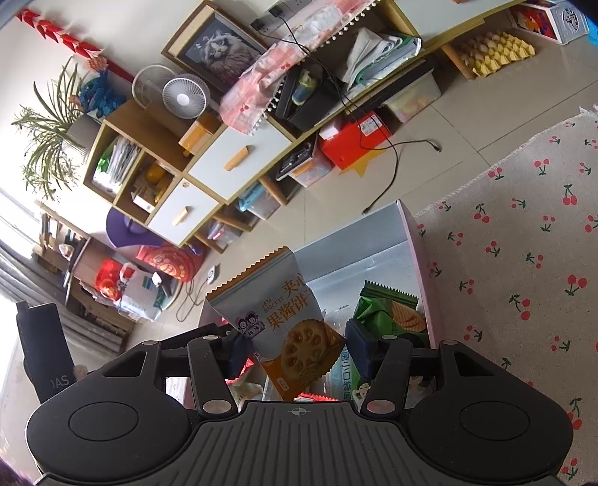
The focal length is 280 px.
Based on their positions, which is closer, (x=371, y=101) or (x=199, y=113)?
(x=371, y=101)

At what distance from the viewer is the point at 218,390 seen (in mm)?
63

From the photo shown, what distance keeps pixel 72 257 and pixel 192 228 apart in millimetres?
1168

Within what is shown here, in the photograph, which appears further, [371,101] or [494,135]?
[371,101]

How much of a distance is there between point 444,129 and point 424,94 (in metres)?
0.18

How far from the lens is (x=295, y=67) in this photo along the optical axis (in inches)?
26.86

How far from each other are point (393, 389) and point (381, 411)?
0.01m

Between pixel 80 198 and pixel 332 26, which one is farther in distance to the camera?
pixel 80 198

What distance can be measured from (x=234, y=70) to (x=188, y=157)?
1.275ft

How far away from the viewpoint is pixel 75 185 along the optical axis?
1084mm

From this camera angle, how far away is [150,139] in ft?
2.88

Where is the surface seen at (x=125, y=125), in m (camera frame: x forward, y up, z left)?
(0.803, 0.490, 0.647)

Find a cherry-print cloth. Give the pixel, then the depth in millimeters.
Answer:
(523,243), 144 millimeters

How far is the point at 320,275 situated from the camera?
0.27 m

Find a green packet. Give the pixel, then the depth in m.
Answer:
(389, 314), 0.143 m

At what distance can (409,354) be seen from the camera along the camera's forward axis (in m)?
0.08

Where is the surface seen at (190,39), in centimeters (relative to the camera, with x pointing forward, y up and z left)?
(74.4, 81.5, 41.1)

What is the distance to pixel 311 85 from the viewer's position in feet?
2.29

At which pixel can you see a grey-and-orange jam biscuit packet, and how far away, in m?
[288,325], 0.120 m

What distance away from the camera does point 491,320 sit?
14.1cm
